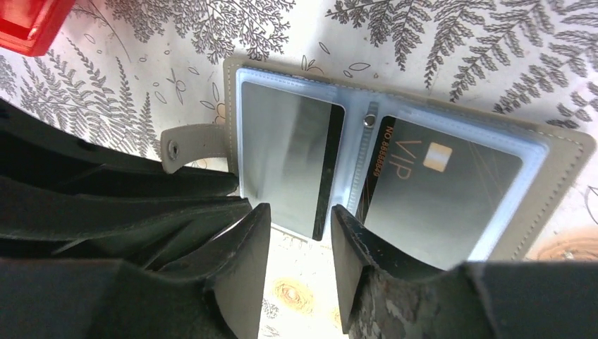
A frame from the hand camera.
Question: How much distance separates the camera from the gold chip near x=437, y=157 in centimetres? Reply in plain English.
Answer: 12.5 cm.

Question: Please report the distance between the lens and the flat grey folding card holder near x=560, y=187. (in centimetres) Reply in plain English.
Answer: Approximately 12.1 cm.

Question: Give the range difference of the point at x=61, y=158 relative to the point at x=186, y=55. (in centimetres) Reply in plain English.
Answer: Looks like -4.6 cm.

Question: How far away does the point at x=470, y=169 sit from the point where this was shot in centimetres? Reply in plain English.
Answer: About 12.1 cm from the camera.

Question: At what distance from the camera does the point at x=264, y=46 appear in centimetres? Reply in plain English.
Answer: It's about 14.9 cm away.

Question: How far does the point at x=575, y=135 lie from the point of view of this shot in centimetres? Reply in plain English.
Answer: Somewhere near 11.5 cm.

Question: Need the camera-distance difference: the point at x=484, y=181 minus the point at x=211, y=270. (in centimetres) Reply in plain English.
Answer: Around 5.0 cm, I think.

